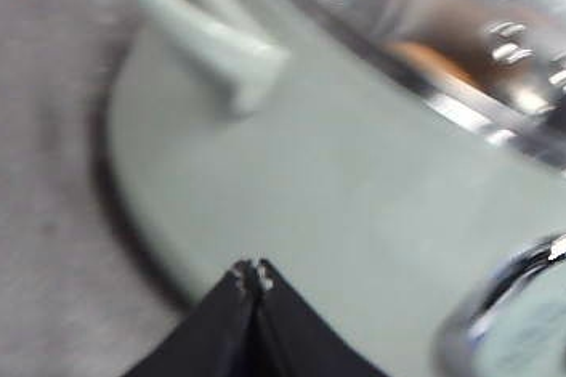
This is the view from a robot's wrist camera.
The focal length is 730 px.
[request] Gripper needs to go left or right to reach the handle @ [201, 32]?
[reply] left
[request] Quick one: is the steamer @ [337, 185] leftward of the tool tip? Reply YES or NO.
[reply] NO
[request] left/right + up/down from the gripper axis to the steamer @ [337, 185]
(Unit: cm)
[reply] right 2.7, then down 2.3
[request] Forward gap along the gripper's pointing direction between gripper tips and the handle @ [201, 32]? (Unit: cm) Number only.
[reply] 10.2
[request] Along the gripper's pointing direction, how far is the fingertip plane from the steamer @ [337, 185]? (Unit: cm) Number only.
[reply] 9.4
